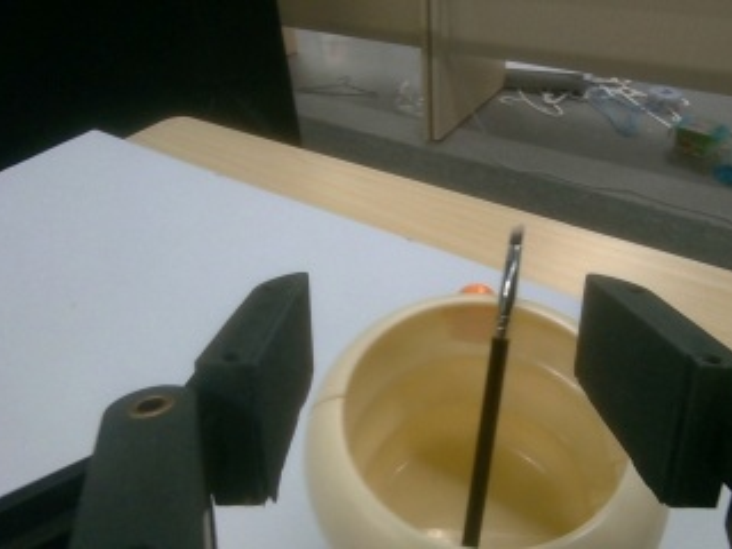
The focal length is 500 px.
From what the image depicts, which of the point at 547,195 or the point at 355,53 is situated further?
the point at 355,53

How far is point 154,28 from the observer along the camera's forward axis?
1.044 m

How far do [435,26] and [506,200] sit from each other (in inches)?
25.19

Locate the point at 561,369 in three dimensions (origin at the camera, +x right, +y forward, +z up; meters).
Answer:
(0.066, 0.164, -0.032)

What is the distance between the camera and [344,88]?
243.6cm

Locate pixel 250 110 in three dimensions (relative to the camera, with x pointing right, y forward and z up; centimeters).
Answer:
(-30.1, 132.7, 43.0)

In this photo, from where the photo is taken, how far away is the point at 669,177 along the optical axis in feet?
5.353

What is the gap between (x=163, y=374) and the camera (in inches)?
11.37

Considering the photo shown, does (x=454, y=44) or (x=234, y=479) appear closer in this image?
(x=234, y=479)

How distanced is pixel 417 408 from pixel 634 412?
0.118 m

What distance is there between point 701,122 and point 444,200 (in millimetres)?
1880

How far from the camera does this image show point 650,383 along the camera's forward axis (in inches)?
2.95

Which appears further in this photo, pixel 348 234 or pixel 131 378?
pixel 348 234

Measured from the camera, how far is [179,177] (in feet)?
1.488

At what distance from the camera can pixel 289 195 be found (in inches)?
17.94

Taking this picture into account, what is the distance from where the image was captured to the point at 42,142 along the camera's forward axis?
0.934 m

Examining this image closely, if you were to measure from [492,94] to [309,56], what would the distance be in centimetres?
115.1
